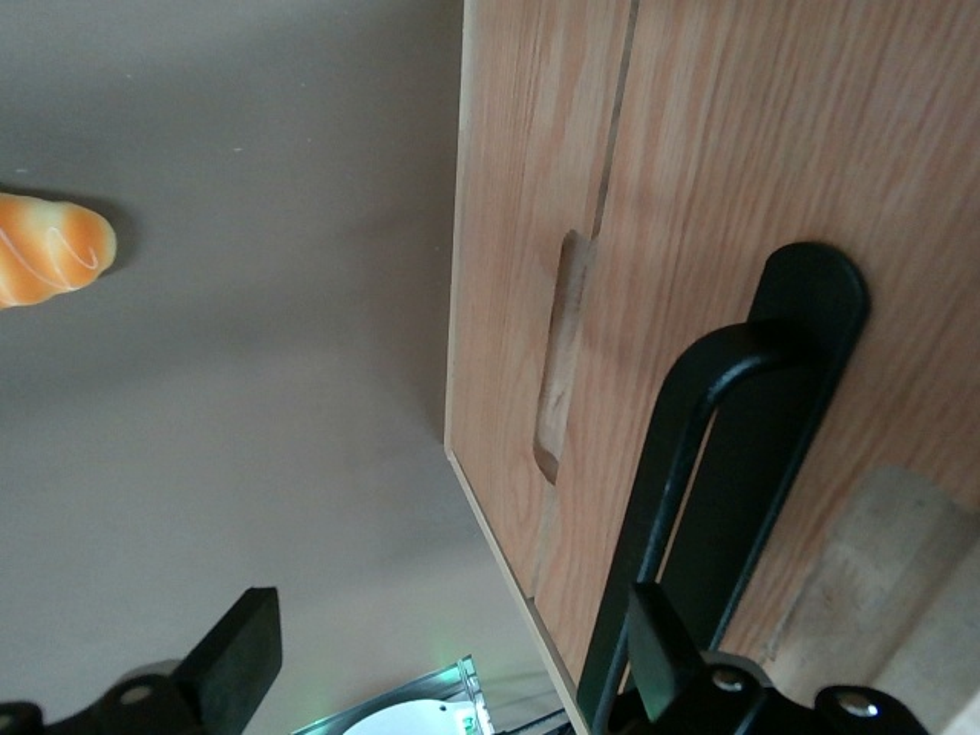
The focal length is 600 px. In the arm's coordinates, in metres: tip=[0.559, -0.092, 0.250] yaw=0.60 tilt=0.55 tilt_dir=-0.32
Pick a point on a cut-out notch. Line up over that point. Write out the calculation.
Cut-out notch: at (558, 354)
Where the gripper would land: (324, 245)
Error right in the picture ≈ 0.083 m
Error up in the picture ≈ -0.010 m
Picture right, in the arm's axes = (cos(yaw), sin(yaw)) = (cos(0.60), sin(0.60)) = (0.825, 0.565)
Picture up, in the arm's axes = (-sin(yaw), cos(yaw)) = (-0.565, 0.825)
Move = error right × picture right + error up × picture up = 0.083 × (0.825, 0.565) + (-0.010) × (-0.565, 0.825) = (0.074, 0.039) m
Goal = tip + move = (0.559, -0.092) + (0.074, 0.039) = (0.633, -0.053) m
Distance to move = √(0.074² + 0.039²) = 0.084 m
Lined up before the move (within 0.02 m)? 0.084 ≥ 0.02, so no
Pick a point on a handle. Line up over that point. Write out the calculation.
Handle: at (718, 458)
Where the gripper would land: (324, 245)
Error right in the picture ≈ 0.081 m
Error up in the picture ≈ 0.017 m (measured parallel to the ground, though from here the point appears below the landing spot)
Picture right, in the arm's axes = (cos(yaw), sin(yaw)) = (cos(0.60), sin(0.60)) = (0.825, 0.565)
Picture up, in the arm's axes = (-sin(yaw), cos(yaw)) = (-0.565, 0.825)
Move = error right × picture right + error up × picture up = 0.081 × (0.825, 0.565) + 0.017 × (-0.565, 0.825) = (0.057, 0.060) m
Goal = tip + move = (0.559, -0.092) + (0.057, 0.060) = (0.616, -0.032) m
Distance to move = √(0.057² + 0.060²) = 0.083 m
Lined up before the move (within 0.02 m)? 0.083 ≥ 0.02, so no
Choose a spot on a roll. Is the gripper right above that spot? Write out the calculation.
Roll: at (55, 253)
Where the gripper would land: (324, 245)
Error right in the picture ≈ -0.126 m
Error up in the picture ≈ 0.026 m
Picture right, in the arm's axes = (cos(yaw), sin(yaw)) = (cos(0.60), sin(0.60)) = (0.825, 0.565)
Picture up, in the arm's axes = (-sin(yaw), cos(yaw)) = (-0.565, 0.825)
Move = error right × picture right + error up × picture up = -0.126 × (0.825, 0.565) + 0.026 × (-0.565, 0.825) = (-0.119, -0.050) m
Goal = tip + move = (0.559, -0.092) + (-0.119, -0.050) = (0.440, -0.142) m
Distance to move = √((-0.119)² + (-0.050)²) = 0.129 m
Lined up (within 0.02 m)? 0.129 ≥ 0.02, so no
